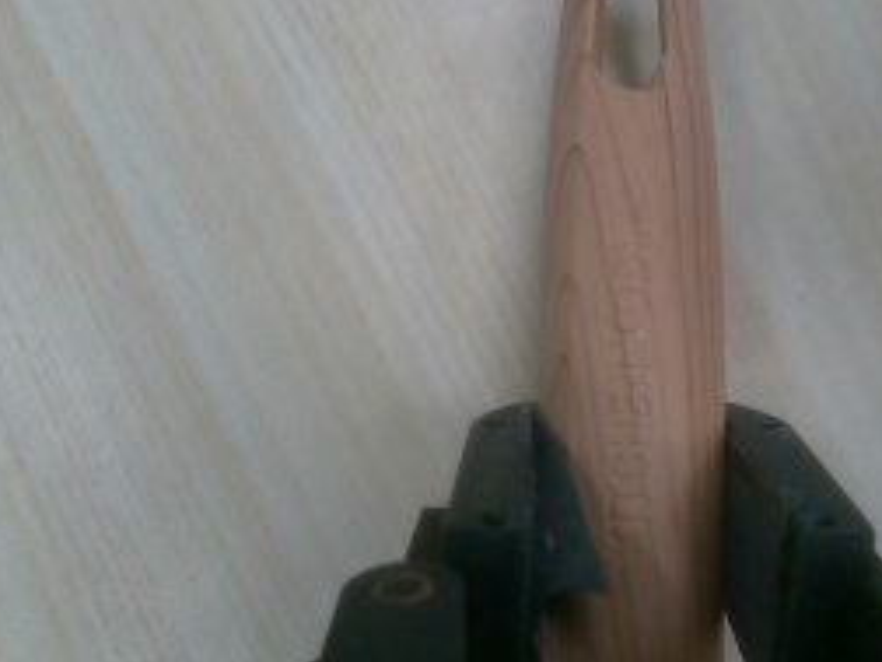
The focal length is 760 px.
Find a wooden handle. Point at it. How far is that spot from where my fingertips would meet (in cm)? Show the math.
Where the fingertips would meet: pixel (612, 457), depth ≈ 11.2 cm
Wooden handle: pixel (631, 299), depth ≈ 8.3 cm
Forward = object depth - fingertip depth = 8.3 - 11.2 = -2.9 cm
Right of the fingertips ≈ 0.0 cm
Down from the fingertips ≈ -1.9 cm
Total distance = √(forward² + right² + down²) = √((-2.9)² + 0.0² + (-1.9)²) = 3.5 cm
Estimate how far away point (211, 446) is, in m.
0.12
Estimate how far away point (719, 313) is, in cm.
8.8
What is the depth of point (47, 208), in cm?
11.7
